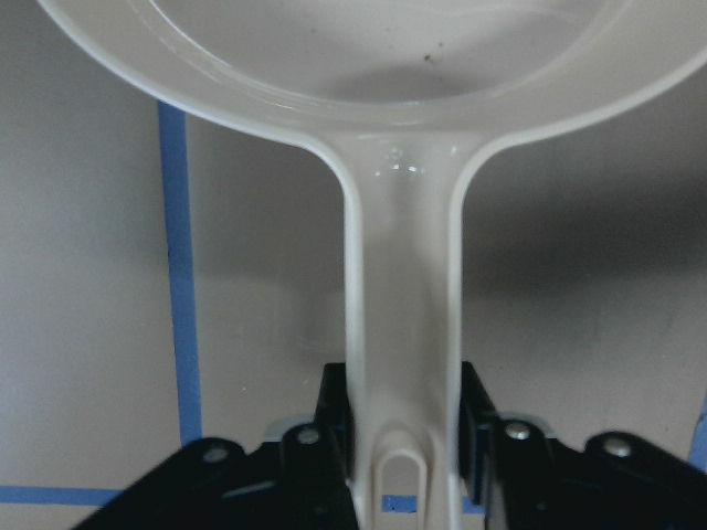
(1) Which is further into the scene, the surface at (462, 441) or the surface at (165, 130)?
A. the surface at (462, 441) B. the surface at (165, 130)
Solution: B
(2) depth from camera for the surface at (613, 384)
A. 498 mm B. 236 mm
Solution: B
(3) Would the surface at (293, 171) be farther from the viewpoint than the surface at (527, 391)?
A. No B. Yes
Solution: A
